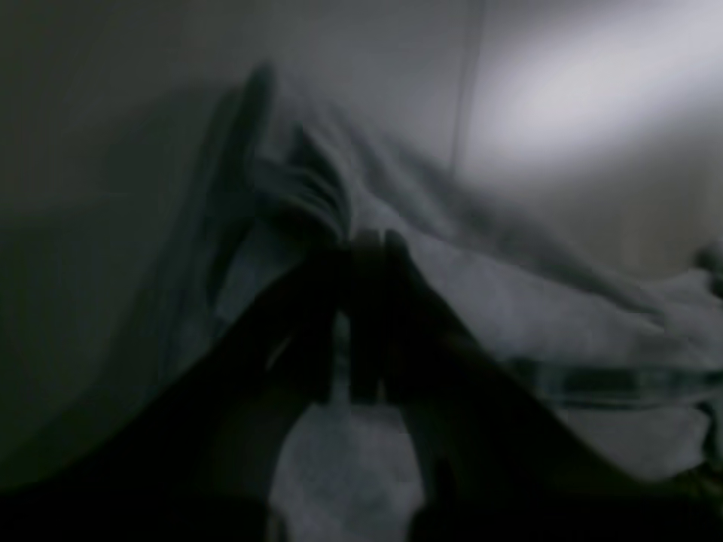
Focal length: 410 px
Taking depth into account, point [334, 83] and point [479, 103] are 8.7 centimeters apart.
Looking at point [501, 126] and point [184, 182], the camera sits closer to point [184, 182].
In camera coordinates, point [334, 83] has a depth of 17.3 centimeters.
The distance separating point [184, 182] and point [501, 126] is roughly 16.9 centimeters.
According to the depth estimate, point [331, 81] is 17.2 centimeters from the camera.
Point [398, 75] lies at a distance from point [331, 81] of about 3.5 centimeters.
